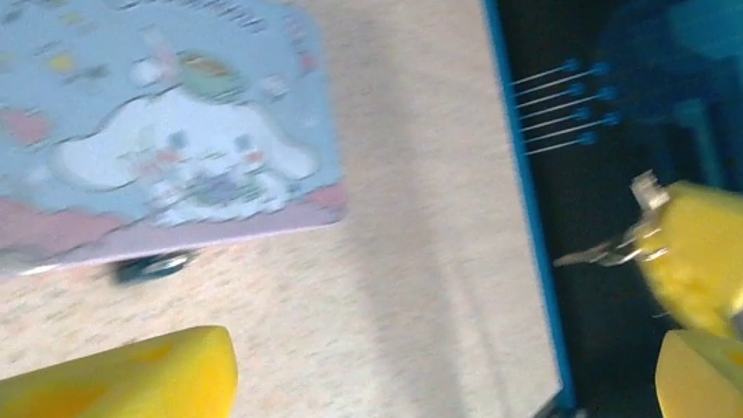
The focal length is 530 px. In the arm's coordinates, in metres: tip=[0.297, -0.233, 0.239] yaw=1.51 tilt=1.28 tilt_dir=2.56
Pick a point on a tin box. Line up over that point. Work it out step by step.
Tin box: pixel (151, 126)
Spot straight below the gripper: left of the image
Error right in the image ≈ 0.009 m
Error up in the image ≈ 0.103 m
Image right, in the arm's axes = (cos(yaw), sin(yaw)) = (cos(1.51), sin(1.51)) = (0.061, 0.998)
Image up, in the arm's axes = (-sin(yaw), cos(yaw)) = (-0.998, 0.061)
Move = error right * image right + error up * image up = 0.009 * (0.061, 0.998) + 0.103 * (-0.998, 0.061) = (-0.102, 0.015) m
Goal = tip + move = (0.297, -0.233) + (-0.102, 0.015) = (0.195, -0.218) m
Distance to move = sqrt((-0.102)^2 + 0.015^2) = 0.103 m
Already lined up (within 0.02 m)? 0.103 >= 0.02, so no
